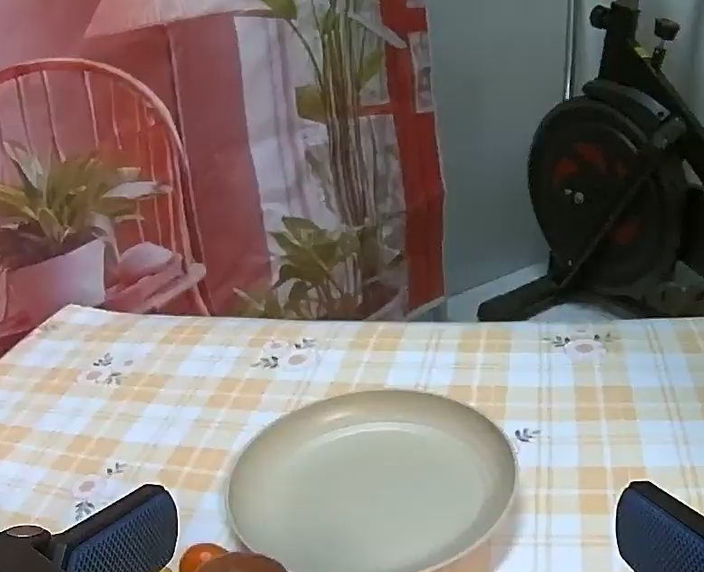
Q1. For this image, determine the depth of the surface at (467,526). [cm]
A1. Approximately 41.3 cm

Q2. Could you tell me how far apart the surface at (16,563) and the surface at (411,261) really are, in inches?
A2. Approximately 47.4 in

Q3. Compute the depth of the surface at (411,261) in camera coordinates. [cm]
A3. Approximately 126.9 cm

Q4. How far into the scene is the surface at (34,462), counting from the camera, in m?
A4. Approximately 0.533 m

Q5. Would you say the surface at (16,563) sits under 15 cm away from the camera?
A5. Yep

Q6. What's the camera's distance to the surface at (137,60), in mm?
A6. Approximately 836 mm

